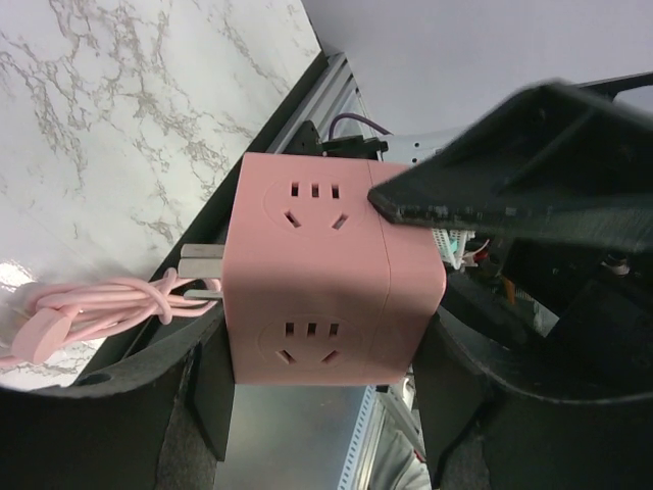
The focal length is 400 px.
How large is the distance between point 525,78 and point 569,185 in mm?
665

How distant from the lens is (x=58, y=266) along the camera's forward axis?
0.309 m

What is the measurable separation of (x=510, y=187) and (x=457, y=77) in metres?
0.674

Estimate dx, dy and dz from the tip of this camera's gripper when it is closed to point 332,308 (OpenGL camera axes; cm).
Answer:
(0.2, 0.2, 4.2)

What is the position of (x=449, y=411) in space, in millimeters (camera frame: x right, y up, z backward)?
(29, -40, -97)

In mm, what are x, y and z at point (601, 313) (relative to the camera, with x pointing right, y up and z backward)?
(107, -27, -158)

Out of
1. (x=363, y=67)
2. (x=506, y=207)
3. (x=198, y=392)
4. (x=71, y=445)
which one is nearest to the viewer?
(x=71, y=445)

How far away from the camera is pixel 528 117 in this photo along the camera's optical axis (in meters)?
0.140

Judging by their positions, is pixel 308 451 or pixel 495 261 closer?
pixel 495 261

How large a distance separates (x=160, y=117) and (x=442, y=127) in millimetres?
574

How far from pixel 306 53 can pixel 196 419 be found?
63.7 centimetres

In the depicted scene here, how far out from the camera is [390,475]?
3.026 ft

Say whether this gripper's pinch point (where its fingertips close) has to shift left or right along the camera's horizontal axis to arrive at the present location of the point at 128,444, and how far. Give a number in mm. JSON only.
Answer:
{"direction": "left", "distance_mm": 35}

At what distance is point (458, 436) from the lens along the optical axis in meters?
0.090

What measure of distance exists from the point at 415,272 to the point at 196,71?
1.372 ft

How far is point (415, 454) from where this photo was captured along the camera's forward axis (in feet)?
3.469

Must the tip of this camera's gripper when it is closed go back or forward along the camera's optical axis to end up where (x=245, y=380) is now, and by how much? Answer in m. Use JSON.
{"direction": "back", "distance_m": 0.022}

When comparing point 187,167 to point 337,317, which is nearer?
point 337,317

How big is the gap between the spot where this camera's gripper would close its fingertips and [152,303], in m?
0.244

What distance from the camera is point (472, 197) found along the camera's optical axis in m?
0.119

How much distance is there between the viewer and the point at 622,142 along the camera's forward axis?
0.404 ft

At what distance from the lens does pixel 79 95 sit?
32.5cm

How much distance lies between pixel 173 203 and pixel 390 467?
0.810m

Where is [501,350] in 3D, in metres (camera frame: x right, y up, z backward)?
(0.041, -0.025, -0.096)

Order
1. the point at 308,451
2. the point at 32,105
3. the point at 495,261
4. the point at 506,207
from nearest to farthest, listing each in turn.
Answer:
1. the point at 506,207
2. the point at 495,261
3. the point at 32,105
4. the point at 308,451

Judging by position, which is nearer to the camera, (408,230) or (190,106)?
(408,230)

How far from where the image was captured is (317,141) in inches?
24.47
